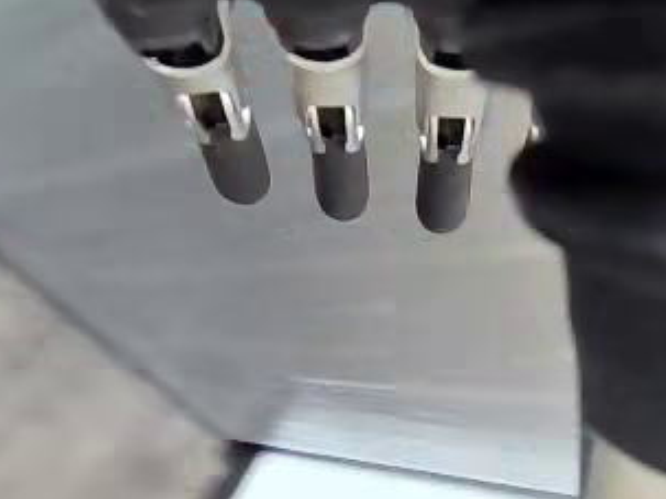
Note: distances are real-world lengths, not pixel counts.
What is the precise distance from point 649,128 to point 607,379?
28 mm

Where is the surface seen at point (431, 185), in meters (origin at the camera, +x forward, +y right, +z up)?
(0.169, 0.025, 0.016)

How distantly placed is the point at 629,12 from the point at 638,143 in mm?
10

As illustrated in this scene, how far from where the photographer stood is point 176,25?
101mm

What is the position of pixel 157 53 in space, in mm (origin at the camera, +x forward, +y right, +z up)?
(128, -30, 33)

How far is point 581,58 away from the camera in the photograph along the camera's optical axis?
54 millimetres

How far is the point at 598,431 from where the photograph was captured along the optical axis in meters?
0.072

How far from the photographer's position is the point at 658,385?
62 millimetres

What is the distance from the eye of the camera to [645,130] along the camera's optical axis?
54 mm

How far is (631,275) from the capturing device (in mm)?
58

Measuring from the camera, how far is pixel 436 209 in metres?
0.176

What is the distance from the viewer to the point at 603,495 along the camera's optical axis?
0.077m

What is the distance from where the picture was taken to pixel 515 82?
0.203 ft

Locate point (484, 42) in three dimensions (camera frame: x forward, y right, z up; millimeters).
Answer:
(61, 14, 18)
